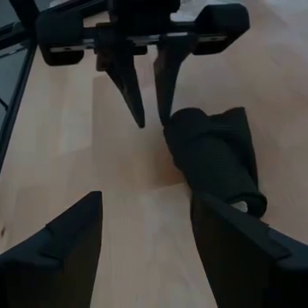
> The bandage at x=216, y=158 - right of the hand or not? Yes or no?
Yes
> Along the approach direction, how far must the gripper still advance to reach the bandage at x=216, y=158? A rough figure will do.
Approximately 9 cm
